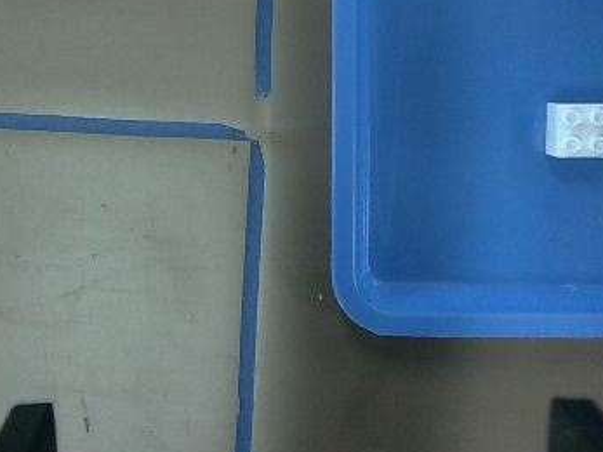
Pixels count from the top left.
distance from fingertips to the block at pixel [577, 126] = 37 cm.
